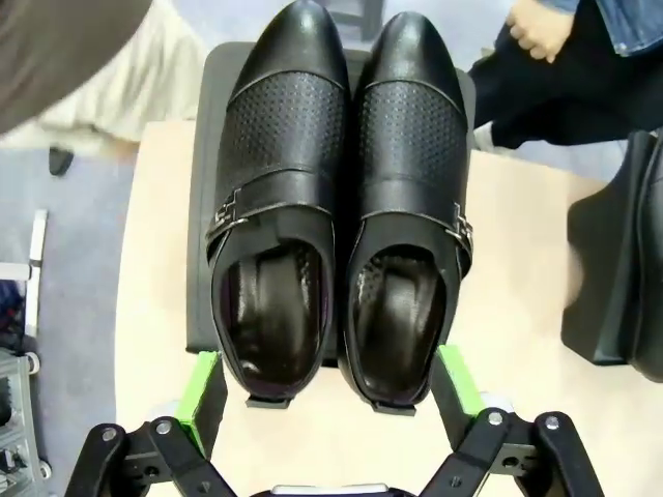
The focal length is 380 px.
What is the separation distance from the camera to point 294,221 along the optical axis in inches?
7.52

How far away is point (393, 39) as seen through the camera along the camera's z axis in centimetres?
22.2

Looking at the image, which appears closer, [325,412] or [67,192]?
[325,412]

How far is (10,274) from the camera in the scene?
98.8 centimetres

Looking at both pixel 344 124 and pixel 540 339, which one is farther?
pixel 540 339

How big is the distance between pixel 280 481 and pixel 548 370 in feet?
1.068

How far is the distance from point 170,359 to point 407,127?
313mm

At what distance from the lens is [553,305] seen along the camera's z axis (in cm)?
37.8

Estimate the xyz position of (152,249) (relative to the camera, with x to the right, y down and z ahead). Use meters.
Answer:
(-0.184, -0.005, 0.359)

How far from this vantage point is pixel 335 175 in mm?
209

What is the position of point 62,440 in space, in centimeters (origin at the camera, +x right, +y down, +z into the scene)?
(-105.4, 73.2, 107.5)

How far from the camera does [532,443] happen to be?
87 millimetres

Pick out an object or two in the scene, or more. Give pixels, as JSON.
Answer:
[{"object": "black monk-strap shoes", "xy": [337, 237]}]

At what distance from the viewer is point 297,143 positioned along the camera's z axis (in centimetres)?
20.0

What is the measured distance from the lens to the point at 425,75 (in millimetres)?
212

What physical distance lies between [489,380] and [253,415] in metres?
0.252

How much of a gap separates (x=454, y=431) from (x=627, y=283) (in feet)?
1.073

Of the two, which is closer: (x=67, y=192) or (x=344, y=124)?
(x=344, y=124)
